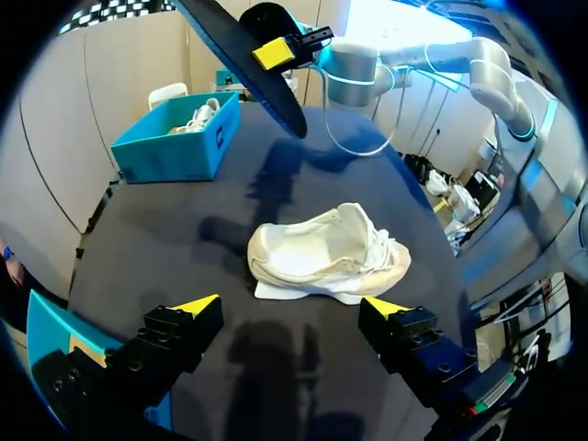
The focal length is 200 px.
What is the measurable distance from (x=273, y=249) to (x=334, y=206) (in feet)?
0.791

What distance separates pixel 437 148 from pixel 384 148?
6.994 ft

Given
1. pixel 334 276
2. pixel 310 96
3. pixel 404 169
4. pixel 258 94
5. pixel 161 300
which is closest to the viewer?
pixel 258 94

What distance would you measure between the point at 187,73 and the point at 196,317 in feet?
9.733

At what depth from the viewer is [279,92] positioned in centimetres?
12.8

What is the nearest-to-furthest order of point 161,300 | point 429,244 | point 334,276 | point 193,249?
point 334,276 < point 161,300 < point 193,249 < point 429,244

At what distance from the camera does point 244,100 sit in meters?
1.597

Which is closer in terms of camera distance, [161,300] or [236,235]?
[161,300]

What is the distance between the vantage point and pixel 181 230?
35.5 cm

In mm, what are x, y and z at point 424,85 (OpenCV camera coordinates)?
(1522, -1594, 1382)

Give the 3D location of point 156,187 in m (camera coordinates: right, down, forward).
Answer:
(-0.359, -0.099, 0.420)

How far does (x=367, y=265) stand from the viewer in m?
0.249

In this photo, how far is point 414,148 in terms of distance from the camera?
6.676ft

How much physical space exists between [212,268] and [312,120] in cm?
72.5

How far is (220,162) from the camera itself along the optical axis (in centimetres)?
49.3

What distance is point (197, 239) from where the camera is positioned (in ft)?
1.139

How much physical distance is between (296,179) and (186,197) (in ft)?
0.900

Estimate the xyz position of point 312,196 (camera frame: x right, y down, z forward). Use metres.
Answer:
(0.049, -0.068, 0.452)

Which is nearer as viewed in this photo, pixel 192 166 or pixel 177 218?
pixel 177 218

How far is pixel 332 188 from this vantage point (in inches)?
18.83

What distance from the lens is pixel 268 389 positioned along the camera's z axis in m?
0.206

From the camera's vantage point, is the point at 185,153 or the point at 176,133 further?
the point at 185,153

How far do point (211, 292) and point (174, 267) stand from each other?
9.1 cm
